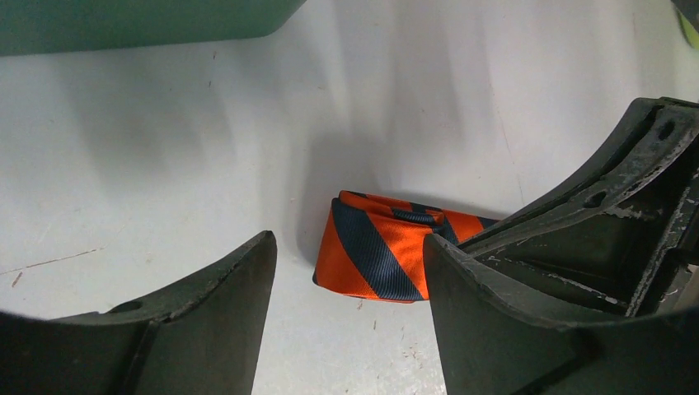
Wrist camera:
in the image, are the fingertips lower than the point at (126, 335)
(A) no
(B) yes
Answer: (A)
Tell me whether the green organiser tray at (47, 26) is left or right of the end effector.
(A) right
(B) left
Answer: (B)
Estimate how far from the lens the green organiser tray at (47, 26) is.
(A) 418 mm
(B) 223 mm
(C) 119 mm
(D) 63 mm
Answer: (C)
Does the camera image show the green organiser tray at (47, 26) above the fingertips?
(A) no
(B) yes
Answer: (B)
